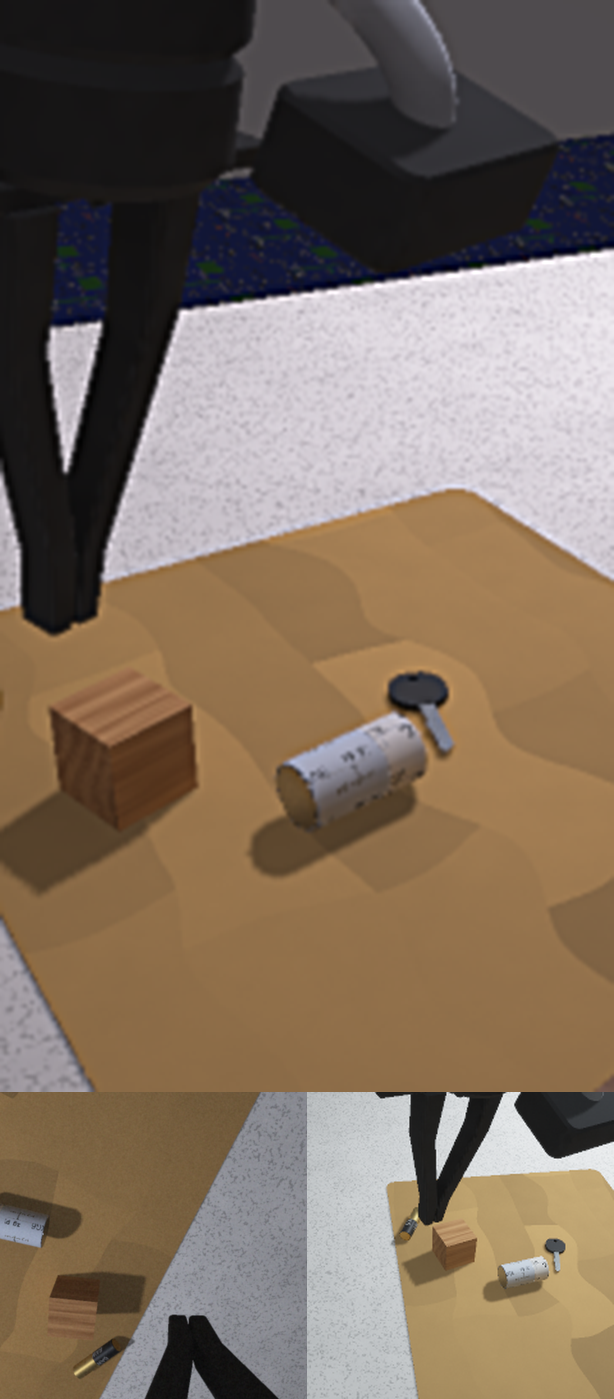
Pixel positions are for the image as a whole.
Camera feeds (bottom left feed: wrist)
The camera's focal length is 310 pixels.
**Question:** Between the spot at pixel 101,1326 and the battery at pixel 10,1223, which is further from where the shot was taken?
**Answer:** The spot at pixel 101,1326.

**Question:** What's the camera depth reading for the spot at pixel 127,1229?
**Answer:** ~10.1 in.

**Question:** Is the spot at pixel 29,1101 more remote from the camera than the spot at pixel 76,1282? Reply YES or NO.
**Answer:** NO.

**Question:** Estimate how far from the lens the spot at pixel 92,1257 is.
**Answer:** ~10.4 in.

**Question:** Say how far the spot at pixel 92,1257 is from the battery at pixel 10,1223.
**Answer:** ~2.8 in.

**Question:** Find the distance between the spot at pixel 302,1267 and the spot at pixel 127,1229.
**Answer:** ~6.5 in.

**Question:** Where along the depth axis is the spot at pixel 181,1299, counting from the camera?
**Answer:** ~11.5 in.

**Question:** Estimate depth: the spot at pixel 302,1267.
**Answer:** ~11.5 in.

